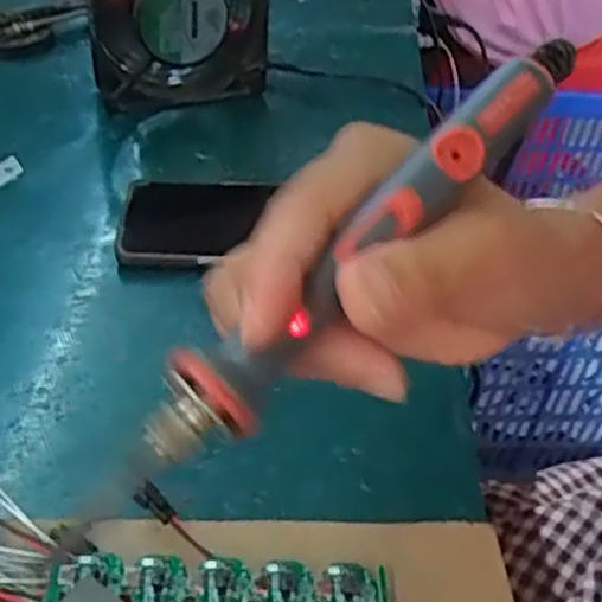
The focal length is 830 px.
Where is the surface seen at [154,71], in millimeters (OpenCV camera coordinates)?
(-104, -163, 591)

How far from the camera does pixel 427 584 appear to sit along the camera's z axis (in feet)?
1.025

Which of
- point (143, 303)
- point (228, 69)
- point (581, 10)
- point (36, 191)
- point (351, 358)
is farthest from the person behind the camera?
point (581, 10)

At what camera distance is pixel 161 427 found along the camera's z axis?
0.668 feet

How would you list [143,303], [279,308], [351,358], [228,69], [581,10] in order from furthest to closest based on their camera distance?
1. [581,10]
2. [228,69]
3. [143,303]
4. [351,358]
5. [279,308]

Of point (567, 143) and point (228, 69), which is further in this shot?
point (567, 143)

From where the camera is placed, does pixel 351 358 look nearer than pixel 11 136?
Yes

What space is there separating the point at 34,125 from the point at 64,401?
0.268 meters

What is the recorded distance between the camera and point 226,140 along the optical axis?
56.8cm

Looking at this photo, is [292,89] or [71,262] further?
[292,89]

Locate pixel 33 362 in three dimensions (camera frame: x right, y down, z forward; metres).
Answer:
(-0.128, 0.029, 0.391)

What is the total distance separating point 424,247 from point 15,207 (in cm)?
34.9

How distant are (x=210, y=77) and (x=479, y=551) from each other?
1.328ft

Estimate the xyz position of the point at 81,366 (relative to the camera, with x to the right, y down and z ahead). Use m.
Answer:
(-0.105, 0.031, 0.392)

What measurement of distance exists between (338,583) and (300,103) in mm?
382

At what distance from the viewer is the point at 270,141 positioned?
21.46 inches

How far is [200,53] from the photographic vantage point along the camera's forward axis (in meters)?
0.586

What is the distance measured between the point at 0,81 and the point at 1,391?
326mm

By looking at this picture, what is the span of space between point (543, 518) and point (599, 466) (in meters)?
0.076

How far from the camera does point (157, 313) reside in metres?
0.425

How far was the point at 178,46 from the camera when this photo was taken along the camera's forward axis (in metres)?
0.577

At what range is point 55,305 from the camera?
42.5 centimetres

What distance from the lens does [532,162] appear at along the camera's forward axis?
140.4 centimetres
